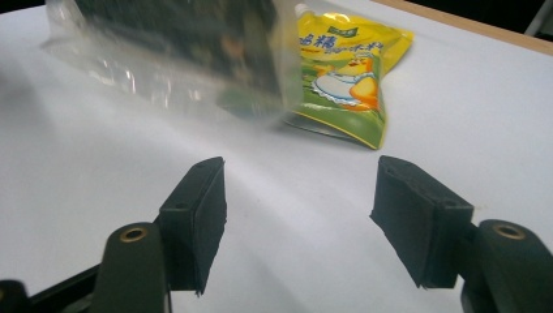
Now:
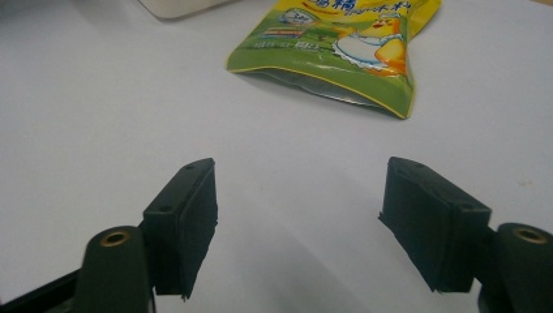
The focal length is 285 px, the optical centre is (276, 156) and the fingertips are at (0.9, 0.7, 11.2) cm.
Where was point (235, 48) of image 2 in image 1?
[226, 85]
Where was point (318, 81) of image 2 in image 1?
[298, 115]
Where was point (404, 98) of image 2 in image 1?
[376, 131]
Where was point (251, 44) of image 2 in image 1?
[239, 82]
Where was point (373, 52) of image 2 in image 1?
[348, 90]
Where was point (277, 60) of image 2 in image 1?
[262, 96]
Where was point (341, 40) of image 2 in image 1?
[319, 78]
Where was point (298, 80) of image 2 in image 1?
[280, 114]
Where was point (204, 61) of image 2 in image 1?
[197, 97]
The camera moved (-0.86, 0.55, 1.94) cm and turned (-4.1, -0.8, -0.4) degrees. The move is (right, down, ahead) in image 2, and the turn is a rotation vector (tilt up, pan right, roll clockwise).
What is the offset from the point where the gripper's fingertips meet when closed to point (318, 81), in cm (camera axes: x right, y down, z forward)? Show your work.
In image 1: (298, 115)
Lens distortion: small
Corrected for the turn = (298, 115) rotated by (4.1, 0.8, 0.4) degrees = (303, 94)
Shift in x = 303 − 318 = -15 px
Pixels from centre = 303 − 276 = 27 px
Depth = (focal length × move right − pixels from centre × move ahead) ÷ shift = (285 × (-0.86) − 27 × 1.94) ÷ (-15) = (-245.1 − 52.38) ÷ (-15) = -297.48 ÷ (-15) = 19.8 cm
Right of the camera = (x − centre x) × depth ÷ focal length = (318 − 276) × 19.8 ÷ 285 = 2.9 cm
Down from the camera = (y − centre y) × depth ÷ focal length = (81 − 156) × 19.8 ÷ 285 = -5.2 cm
From the fingertips = (right, down, depth) − fingertips = (2.9, -5.2, 19.8) − (0.9, 0.7, 11.2) = (2.0, -5.9, 8.6) cm
Would the fingertips close on that exact spot? no
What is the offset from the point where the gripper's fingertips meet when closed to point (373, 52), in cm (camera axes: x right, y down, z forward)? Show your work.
In image 1: (348, 90)
Lens distortion: small
Corrected for the turn = (348, 90) rotated by (4.1, 0.8, 0.4) degrees = (354, 68)
Shift in x = 354 − 373 = -19 px
Pixels from centre = 354 − 276 = 78 px
Depth = (focal length × move right − pixels from centre × move ahead) ÷ shift = (285 × (-0.86) − 78 × 1.94) ÷ (-19) = (-245.1 − 151.32) ÷ (-19) = -396.42 ÷ (-19) = 20.9 cm
Right of the camera = (x − centre x) × depth ÷ focal length = (373 − 276) × 20.9 ÷ 285 = 7.1 cm
Down from the camera = (y − centre y) × depth ÷ focal length = (52 − 156) × 20.9 ÷ 285 = -7.6 cm
From the fingertips = (right, down, depth) − fingertips = (7.1, -7.6, 20.9) − (0.9, 0.7, 11.2) = (6.2, -8.3, 9.7) cm
Would the fingertips close on that exact spot? no
